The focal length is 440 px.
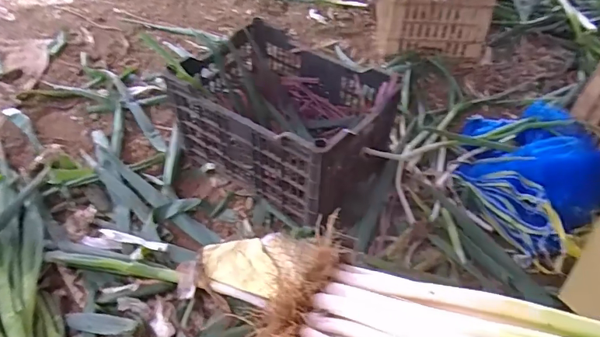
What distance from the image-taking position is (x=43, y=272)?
0.936 m

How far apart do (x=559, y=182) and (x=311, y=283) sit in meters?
0.727

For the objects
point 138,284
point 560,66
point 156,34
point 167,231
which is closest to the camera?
point 138,284

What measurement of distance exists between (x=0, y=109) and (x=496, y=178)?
4.449 ft

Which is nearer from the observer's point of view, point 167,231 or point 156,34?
point 167,231

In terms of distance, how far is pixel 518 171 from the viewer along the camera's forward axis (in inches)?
40.42

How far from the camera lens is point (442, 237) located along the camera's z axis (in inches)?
38.33

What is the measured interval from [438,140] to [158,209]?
2.483 ft

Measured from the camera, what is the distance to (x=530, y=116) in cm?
126.1

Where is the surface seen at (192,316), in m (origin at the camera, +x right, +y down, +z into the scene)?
(-0.212, 0.291, 0.857)

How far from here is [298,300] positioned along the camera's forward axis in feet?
1.749

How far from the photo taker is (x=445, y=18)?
1386mm

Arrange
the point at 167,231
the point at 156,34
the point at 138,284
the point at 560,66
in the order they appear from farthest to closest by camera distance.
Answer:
the point at 156,34 > the point at 560,66 > the point at 167,231 > the point at 138,284

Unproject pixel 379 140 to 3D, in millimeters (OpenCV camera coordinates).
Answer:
(189, -65, 1031)

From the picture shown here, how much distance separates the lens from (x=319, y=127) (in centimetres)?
113.6

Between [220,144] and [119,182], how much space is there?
0.270 meters

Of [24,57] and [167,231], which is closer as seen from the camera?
[167,231]

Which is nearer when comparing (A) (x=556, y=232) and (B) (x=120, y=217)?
(A) (x=556, y=232)

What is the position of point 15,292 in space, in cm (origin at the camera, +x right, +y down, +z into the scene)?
(-54.5, 23.7, 83.4)

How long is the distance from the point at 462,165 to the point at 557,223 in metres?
0.254

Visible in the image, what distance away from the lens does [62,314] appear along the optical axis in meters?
0.845

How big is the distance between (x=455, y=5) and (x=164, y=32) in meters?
1.026

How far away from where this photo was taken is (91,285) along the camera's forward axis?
0.896m
